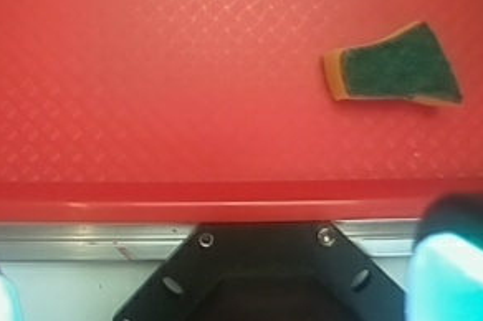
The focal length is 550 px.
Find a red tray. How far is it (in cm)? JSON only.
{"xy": [214, 176], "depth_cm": 28.4}
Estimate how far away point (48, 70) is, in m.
0.285
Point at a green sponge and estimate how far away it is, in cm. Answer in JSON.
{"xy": [394, 70], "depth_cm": 25.9}
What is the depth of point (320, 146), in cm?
28.6
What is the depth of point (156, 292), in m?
0.267
